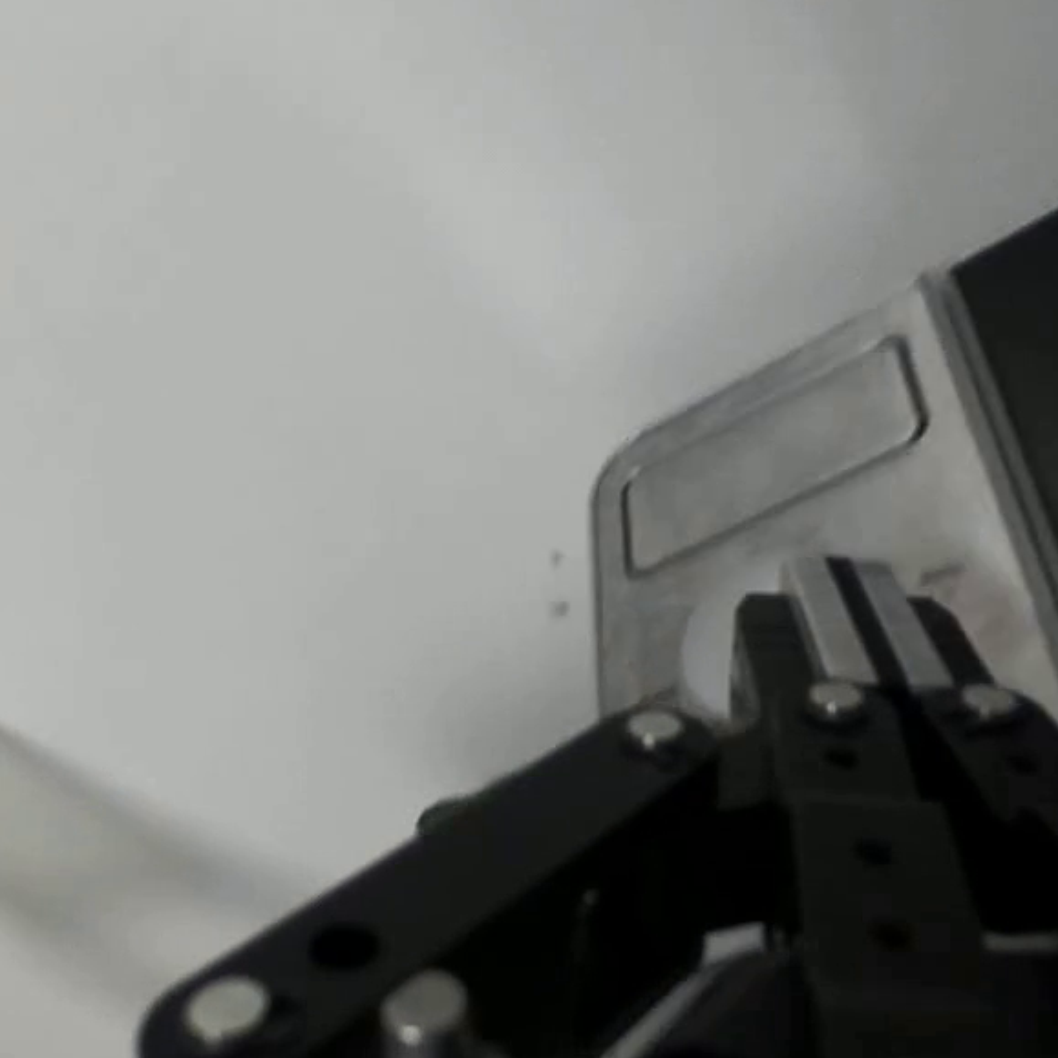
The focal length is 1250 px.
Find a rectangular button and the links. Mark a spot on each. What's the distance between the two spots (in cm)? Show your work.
Rectangular button: at (775, 455), depth ≈ 22.9 cm
Links: at (452, 867), depth ≈ 10.3 cm
Gap across the image ≈ 6.4 cm
Depth gap = 22.9 - 10.3 = 12.6 cm
Distance = √(gap across the image² + depth gap²) = √(6.4² + 12.6²) = 14.1 cm
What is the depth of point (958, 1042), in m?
0.08
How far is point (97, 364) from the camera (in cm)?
26.6
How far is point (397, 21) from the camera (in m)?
0.21
